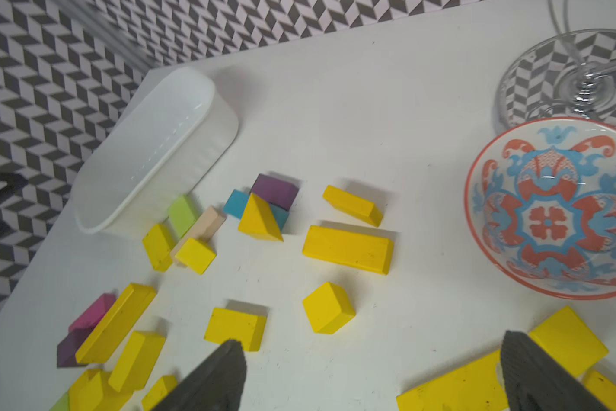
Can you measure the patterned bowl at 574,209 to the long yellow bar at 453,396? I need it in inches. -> Roughly 6.3 in.
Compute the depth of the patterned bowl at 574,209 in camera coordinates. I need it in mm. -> The depth is 228 mm.
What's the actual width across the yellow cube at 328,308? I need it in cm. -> Best guess: 3.9 cm.
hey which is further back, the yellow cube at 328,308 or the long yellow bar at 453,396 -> Looks like the yellow cube.
